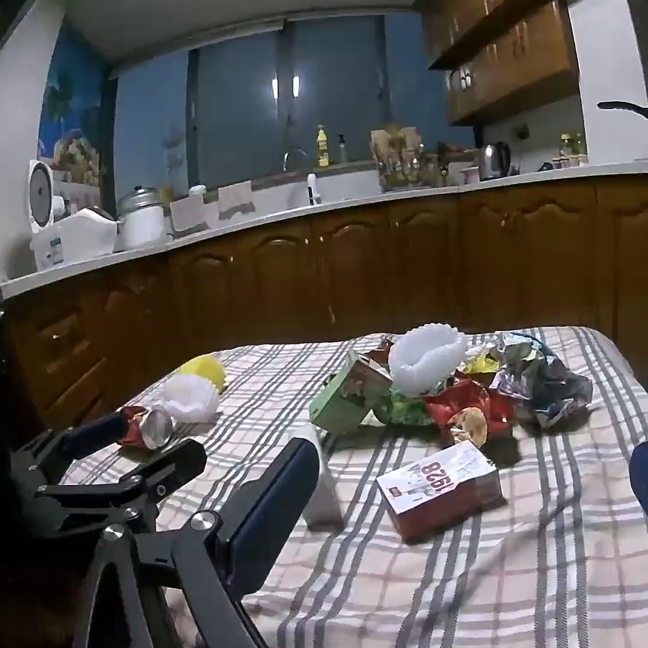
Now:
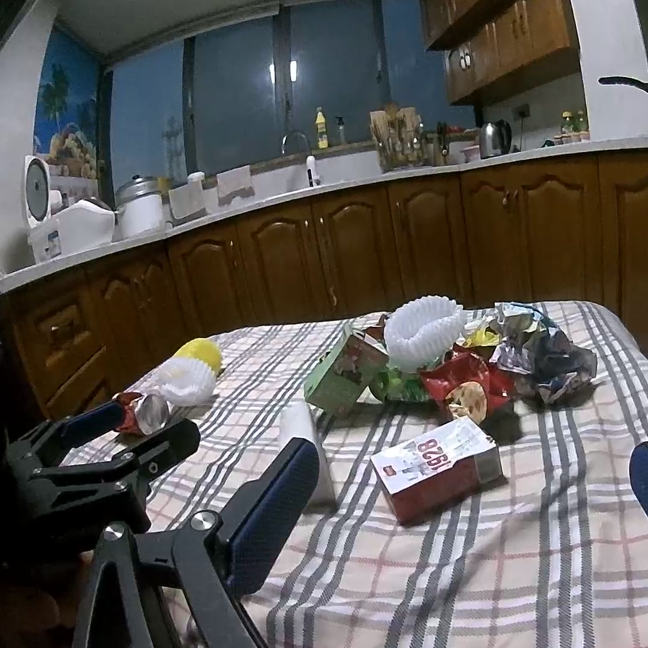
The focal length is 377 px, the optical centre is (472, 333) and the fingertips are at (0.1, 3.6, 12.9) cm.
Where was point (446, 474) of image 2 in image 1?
[449, 496]
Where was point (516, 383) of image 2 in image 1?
[514, 408]
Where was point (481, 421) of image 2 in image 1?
[482, 445]
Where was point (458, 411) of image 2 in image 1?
[459, 436]
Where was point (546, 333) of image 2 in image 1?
[544, 361]
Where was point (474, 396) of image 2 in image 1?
[475, 421]
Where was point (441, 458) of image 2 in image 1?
[443, 480]
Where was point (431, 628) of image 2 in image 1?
[436, 639]
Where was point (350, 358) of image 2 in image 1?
[355, 382]
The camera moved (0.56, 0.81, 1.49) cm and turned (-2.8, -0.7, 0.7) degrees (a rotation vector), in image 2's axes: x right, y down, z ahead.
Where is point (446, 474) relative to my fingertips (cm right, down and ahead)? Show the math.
Same point in image 1: (449, 496)
Lens distortion: small
With the camera's turn undone = (449, 496) rotated by (2.8, 0.7, -0.7) degrees = (456, 475)
Disparity in x = 456 − 446 = 10 px
Pixels from centre = 456 − 472 = -16 px
Depth = (focal length × move right − pixels from centre × move ahead) ÷ disparity = (377 × 0.56 − (-16) × 1.49) ÷ 10 = (211.12 − (-23.84)) ÷ 10 = 234.96 ÷ 10 = 23.5 cm
Right of the camera ≈ -1.7 cm
Down from the camera ≈ 9.3 cm
From the fingertips = (right, down, depth) − fingertips = (-1.7, 9.3, 23.5) − (0.1, 3.6, 12.9) = (-1.8, 5.7, 10.6) cm
If I closed now, would that point be between the fingertips? no
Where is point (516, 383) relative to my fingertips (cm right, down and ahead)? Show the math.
Same point in image 1: (514, 408)
Lens distortion: small
With the camera's turn undone = (514, 408) rotated by (2.8, 0.7, -0.7) degrees = (519, 389)
Disparity in y = 389 − 383 = 6 px, too small to triangulate
Depth ≈ 33.2 cm
Right of the camera = (x − centre x) × depth ÷ focal length = (516 − 472) × 33.2 ÷ 377 = 3.9 cm
Down from the camera = (y − centre y) × depth ÷ focal length = (383 − 333) × 33.2 ÷ 377 = 4.4 cm
From the fingertips = (right, down, depth) − fingertips = (3.9, 4.4, 33.2) − (0.1, 3.6, 12.9) = (3.8, 0.8, 20.3) cm
If I closed now, would that point be between the fingertips? no
